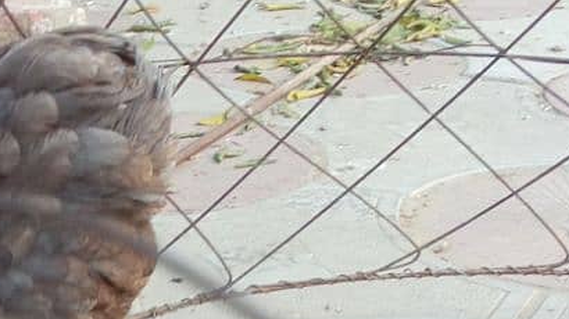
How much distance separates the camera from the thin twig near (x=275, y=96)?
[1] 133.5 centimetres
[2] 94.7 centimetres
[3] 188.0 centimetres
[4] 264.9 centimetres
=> 2
